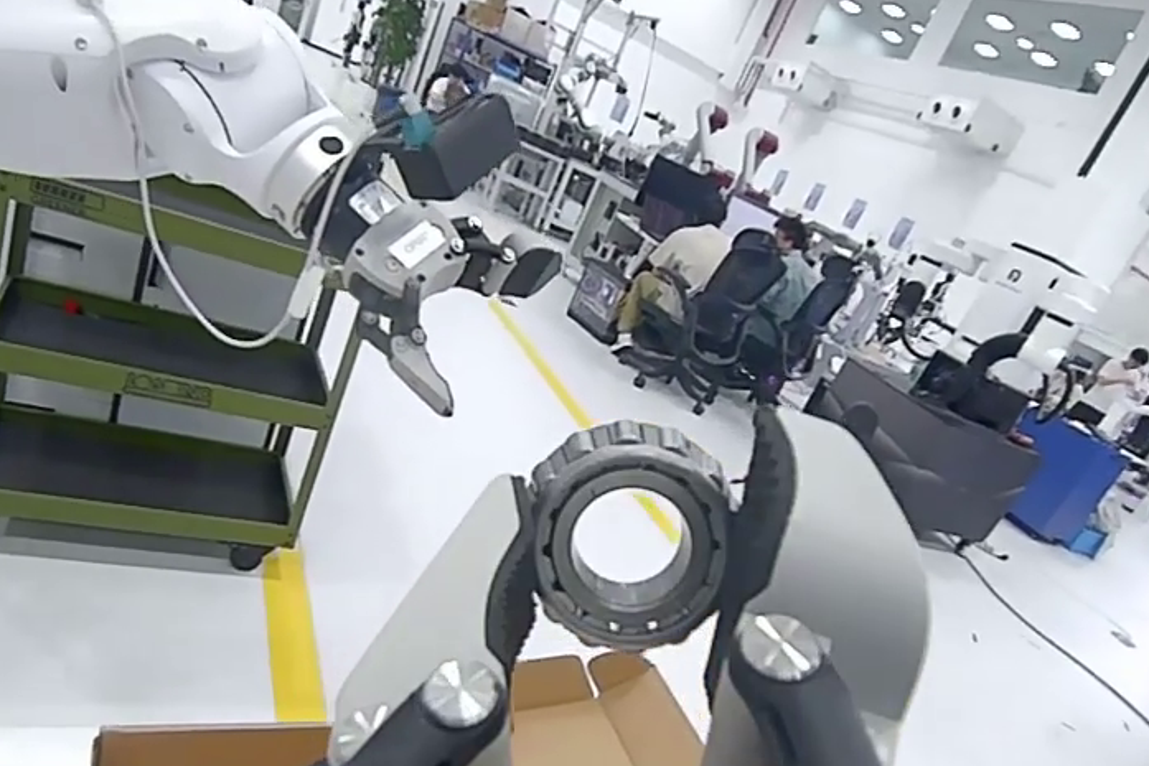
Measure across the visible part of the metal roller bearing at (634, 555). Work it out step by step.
True size: about 3.7 cm
Opposite edges: (624, 420), (641, 649)
Size in the image = sqrt((641 - 624)^2 + (649 - 420)^2) = 230 px
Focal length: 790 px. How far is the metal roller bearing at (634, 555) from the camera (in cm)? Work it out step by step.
Distance = focal length * true size / size in the image = 790 * 3.7 / 230 = 12.7 cm
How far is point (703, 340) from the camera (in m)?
3.661
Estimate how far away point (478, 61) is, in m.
5.307
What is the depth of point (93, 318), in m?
1.514
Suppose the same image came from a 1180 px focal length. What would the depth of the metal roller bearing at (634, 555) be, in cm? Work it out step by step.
Distance = focal length * true size / size in the image = 1180 * 3.7 / 230 = 19.0 cm
